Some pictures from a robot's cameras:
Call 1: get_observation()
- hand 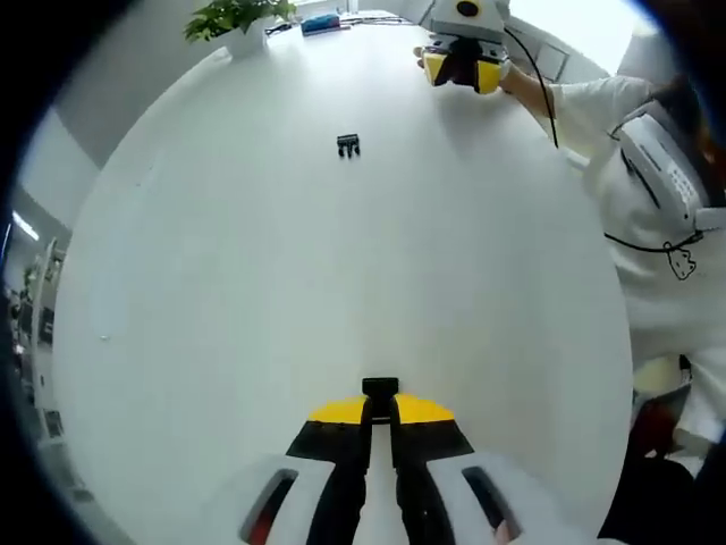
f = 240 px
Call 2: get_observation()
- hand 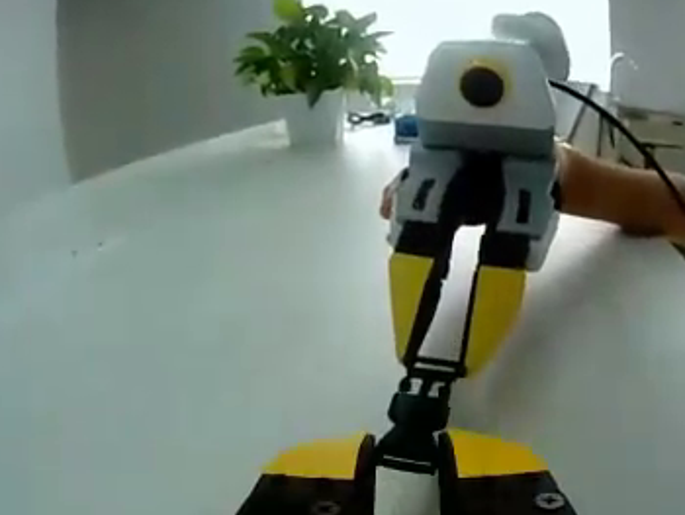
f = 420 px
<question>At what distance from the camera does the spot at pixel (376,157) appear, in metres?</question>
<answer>0.756 m.</answer>
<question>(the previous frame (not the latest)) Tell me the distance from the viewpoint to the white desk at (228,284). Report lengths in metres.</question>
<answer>0.164 m.</answer>
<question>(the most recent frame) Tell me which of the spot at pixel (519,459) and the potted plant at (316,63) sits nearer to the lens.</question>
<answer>The spot at pixel (519,459).</answer>
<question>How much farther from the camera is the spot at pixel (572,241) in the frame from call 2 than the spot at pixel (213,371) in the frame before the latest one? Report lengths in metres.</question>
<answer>0.194 m.</answer>
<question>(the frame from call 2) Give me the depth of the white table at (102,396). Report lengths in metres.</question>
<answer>0.204 m.</answer>
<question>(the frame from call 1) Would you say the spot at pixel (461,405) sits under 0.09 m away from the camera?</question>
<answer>No.</answer>
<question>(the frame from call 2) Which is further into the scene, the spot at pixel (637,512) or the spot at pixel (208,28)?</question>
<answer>The spot at pixel (208,28).</answer>
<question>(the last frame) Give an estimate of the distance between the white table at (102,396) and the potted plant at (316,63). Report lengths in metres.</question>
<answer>0.802 m.</answer>
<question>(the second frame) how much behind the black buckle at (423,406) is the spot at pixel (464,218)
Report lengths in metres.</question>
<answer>0.108 m.</answer>
